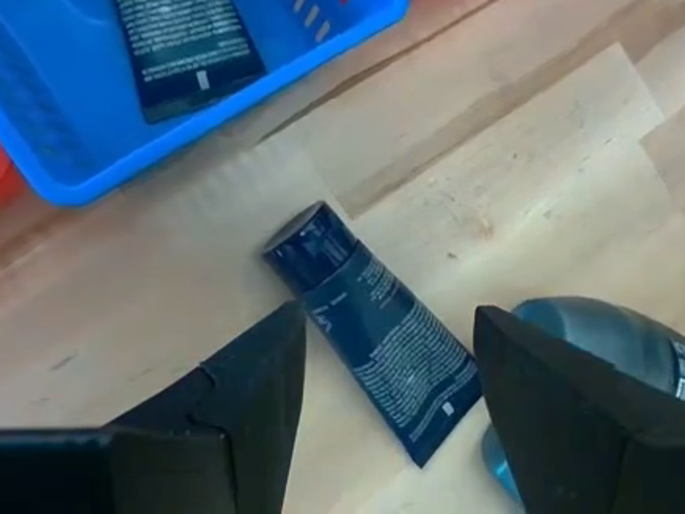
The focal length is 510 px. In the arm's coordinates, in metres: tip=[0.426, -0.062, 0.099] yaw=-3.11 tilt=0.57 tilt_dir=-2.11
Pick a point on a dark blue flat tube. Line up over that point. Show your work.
Dark blue flat tube: pixel (379, 334)
Going straight down, the gripper lands at: (316, 315)
Gap right in the picture ≈ 0.023 m
Gap up in the picture ≈ -0.007 m
Picture right, in the arm's axes = (cos(yaw), sin(yaw)) = (cos(-3.11), sin(-3.11)) = (-1.000, -0.032)
Picture up, in the arm's axes = (-sin(yaw), cos(yaw)) = (0.032, -1.000)
Move = gap right × picture right + gap up × picture up = 0.023 × (-1.000, -0.032) + (-0.007) × (0.032, -1.000) = (-0.023, 0.006) m
Goal = tip + move = (0.426, -0.062) + (-0.023, 0.006) = (0.403, -0.056) m
Distance to move = √((-0.023)² + 0.006²) = 0.024 m
Lined up already (within 0.02 m)? 0.024 ≥ 0.02, so no
